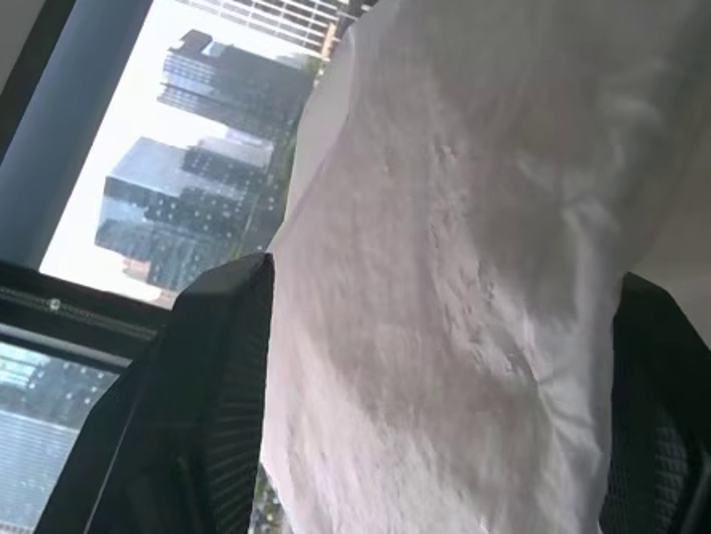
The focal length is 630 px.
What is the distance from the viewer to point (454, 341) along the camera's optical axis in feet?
0.314

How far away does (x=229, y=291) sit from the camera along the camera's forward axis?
82 mm

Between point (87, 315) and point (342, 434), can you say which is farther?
point (87, 315)

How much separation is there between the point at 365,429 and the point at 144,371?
63 millimetres

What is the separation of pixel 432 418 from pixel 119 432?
2.02 inches

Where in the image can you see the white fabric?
[476, 318]

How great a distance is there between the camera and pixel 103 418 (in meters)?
0.070

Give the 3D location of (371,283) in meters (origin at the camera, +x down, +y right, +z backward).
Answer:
(0.003, 0.003, -0.125)

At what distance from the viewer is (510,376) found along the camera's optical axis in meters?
0.080

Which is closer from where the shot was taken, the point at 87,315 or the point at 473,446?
the point at 473,446

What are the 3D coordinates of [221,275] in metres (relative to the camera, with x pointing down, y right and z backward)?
(0.001, -0.019, -0.088)

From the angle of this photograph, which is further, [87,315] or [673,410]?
[87,315]

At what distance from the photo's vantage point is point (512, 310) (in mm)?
80

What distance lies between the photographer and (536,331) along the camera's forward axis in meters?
0.075

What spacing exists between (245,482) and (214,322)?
0.021 meters

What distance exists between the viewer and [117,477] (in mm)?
63

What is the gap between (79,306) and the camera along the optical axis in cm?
69.1
